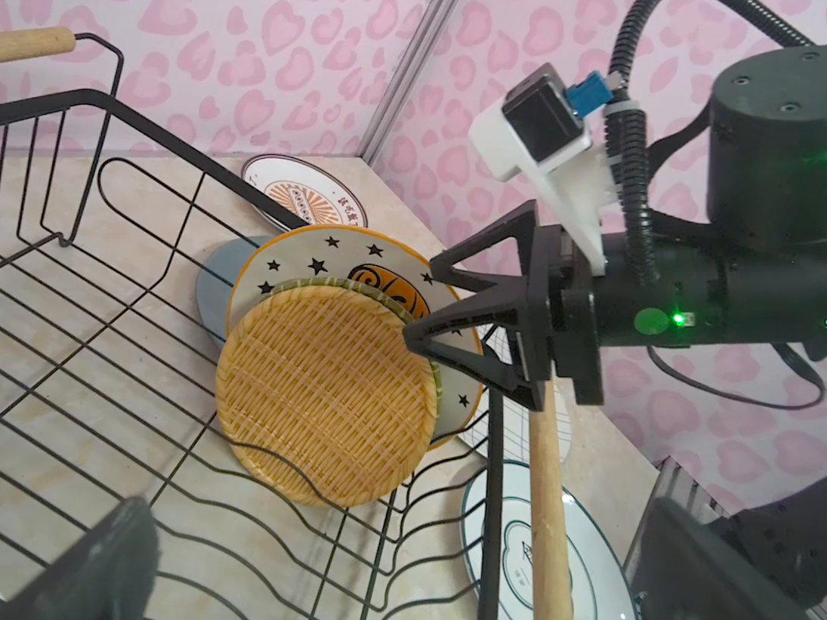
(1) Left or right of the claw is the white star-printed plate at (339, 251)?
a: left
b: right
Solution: a
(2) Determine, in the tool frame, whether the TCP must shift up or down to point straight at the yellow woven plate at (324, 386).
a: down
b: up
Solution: a
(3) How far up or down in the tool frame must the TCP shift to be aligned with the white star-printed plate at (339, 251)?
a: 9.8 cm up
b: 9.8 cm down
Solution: b
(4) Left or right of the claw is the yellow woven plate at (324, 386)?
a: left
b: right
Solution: a
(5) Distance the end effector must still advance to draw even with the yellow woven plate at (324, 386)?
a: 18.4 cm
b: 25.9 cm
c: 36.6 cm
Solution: b
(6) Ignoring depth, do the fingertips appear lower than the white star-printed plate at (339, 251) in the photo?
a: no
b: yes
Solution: b
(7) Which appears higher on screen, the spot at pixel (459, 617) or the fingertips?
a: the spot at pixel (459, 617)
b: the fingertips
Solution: b
